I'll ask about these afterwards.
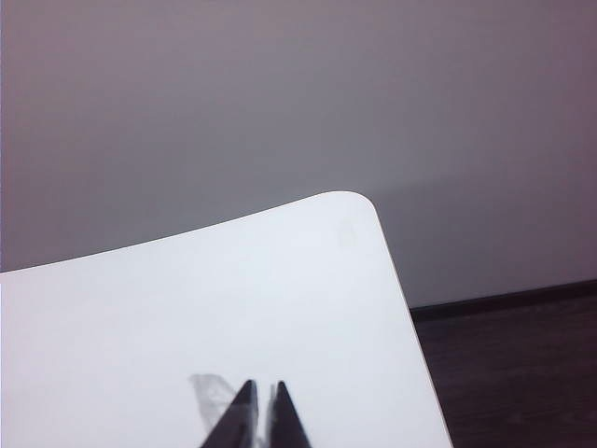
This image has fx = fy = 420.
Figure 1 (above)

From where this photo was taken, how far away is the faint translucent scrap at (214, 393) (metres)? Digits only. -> 0.334
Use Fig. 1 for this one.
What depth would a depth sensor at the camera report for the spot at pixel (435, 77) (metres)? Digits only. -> 0.756
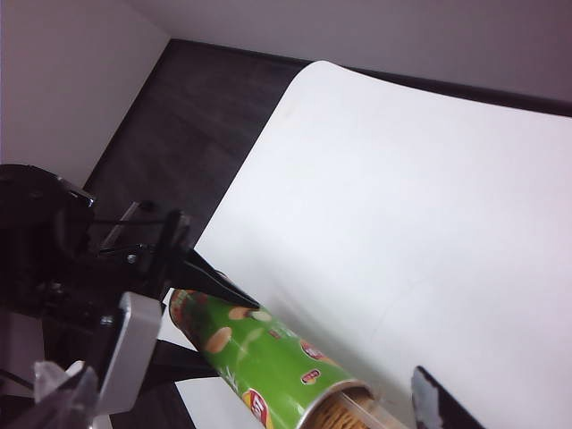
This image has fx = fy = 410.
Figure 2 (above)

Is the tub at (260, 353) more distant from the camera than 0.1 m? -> yes
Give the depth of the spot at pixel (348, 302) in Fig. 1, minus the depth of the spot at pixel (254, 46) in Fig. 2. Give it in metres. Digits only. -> -1.629
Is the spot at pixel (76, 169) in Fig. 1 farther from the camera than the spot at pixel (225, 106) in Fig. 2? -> no
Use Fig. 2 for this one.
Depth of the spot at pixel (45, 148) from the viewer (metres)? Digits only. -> 2.896
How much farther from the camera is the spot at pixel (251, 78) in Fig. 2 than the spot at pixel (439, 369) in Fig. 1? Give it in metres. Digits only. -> 1.144
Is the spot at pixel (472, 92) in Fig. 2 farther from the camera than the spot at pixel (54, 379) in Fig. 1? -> yes
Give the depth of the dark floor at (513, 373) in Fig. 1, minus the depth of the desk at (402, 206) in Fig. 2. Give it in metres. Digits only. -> 0.690
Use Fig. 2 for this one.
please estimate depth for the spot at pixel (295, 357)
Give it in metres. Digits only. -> 0.268
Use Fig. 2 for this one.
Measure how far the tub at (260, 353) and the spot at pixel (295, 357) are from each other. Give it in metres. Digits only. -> 0.025
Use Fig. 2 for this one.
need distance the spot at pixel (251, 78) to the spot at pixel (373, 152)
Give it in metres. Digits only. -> 1.983
